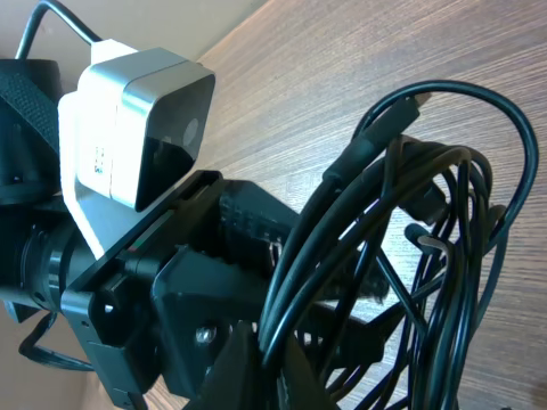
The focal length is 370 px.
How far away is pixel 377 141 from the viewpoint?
0.319 feet

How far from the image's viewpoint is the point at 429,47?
304 millimetres

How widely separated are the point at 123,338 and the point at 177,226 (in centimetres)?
4.5

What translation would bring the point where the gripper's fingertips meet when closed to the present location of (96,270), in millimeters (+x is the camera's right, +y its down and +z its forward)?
(-59, -12, 31)

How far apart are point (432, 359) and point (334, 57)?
334 mm

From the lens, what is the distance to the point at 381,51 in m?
0.342

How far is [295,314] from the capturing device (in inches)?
3.19

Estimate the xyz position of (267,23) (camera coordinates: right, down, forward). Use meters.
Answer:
(-0.009, -0.257, 0.519)

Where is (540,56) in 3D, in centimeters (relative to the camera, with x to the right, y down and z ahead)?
(17.1, -9.5, 23.8)

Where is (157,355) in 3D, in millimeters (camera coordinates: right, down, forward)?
(-44, 57, 138)

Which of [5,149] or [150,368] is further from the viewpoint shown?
[5,149]

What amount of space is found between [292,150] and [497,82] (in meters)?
0.208

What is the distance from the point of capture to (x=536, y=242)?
218 millimetres

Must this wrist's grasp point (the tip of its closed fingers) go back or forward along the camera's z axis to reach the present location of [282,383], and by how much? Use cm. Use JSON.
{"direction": "back", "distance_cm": 3.1}

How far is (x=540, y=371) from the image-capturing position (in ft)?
0.667

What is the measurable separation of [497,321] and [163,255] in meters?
0.204

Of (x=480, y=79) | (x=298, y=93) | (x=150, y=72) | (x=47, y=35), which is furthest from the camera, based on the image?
(x=47, y=35)

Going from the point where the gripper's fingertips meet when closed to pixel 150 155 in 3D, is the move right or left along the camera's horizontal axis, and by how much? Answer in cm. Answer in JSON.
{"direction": "left", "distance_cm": 3.8}

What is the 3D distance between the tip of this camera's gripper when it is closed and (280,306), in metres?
0.018

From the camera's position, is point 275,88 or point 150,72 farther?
point 275,88

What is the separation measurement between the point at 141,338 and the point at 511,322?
0.682 ft

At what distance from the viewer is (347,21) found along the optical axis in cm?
38.9

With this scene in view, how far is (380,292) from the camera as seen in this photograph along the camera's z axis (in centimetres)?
15.6

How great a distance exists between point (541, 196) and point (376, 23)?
22.5cm

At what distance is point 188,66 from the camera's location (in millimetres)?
132

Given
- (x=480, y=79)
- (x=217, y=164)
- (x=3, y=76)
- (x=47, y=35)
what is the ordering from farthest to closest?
1. (x=47, y=35)
2. (x=217, y=164)
3. (x=480, y=79)
4. (x=3, y=76)
